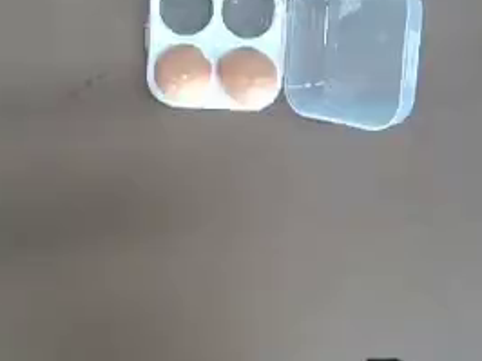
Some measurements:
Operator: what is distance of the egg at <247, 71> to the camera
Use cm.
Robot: Maybe 51.0 cm.
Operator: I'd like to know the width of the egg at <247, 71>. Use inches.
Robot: 1.9 in
